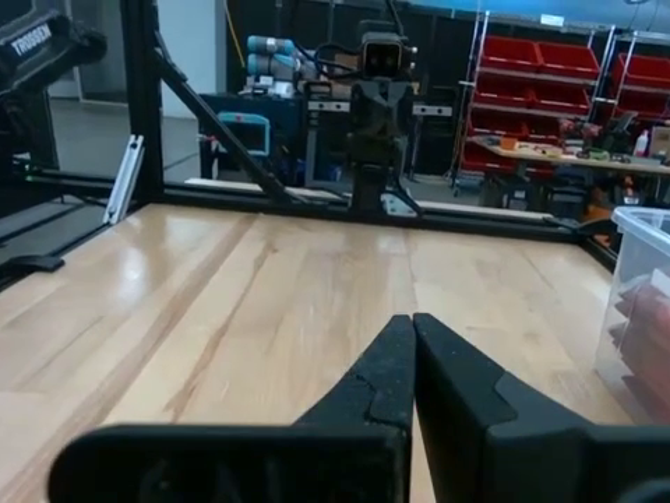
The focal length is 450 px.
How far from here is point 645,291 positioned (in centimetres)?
33.1

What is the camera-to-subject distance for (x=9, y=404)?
0.32m

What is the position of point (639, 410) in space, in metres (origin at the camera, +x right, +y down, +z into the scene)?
(0.241, 0.125, 0.338)

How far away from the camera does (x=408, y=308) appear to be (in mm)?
482

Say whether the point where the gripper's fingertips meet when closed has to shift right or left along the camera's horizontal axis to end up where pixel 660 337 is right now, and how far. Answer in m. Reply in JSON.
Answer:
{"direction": "right", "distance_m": 0.221}

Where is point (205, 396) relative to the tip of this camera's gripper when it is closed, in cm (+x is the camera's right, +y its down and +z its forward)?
(-11.2, 8.7, 22.8)

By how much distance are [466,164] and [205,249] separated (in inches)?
131.11

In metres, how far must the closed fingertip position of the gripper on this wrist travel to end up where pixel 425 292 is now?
0.42

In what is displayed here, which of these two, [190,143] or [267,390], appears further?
[190,143]

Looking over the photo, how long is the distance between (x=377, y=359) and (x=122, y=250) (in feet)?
1.82

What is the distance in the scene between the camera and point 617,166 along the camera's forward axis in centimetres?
274.5

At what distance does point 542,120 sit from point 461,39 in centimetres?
108.2

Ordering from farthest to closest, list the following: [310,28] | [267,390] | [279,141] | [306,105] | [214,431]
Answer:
1. [310,28]
2. [279,141]
3. [306,105]
4. [267,390]
5. [214,431]

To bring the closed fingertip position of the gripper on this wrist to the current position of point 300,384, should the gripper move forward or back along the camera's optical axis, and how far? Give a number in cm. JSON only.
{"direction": "forward", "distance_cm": 24.6}

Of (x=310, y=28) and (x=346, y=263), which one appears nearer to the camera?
(x=346, y=263)

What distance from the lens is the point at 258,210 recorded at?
0.75 metres

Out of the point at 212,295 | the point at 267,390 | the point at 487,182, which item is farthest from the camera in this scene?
the point at 487,182

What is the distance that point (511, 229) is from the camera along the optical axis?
73.5 cm

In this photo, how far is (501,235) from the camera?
73.5 centimetres

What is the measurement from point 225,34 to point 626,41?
3.78 metres

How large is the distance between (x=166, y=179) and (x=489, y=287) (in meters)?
0.56

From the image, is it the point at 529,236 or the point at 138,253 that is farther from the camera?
the point at 529,236

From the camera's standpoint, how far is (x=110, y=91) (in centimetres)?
416.2

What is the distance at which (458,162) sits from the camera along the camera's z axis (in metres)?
3.67

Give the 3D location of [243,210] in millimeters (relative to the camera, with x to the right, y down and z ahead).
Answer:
(-147, -67, 747)

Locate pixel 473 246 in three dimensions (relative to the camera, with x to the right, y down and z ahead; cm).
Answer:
(21.4, -0.8, 68.2)

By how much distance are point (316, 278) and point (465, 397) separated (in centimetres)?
47.3
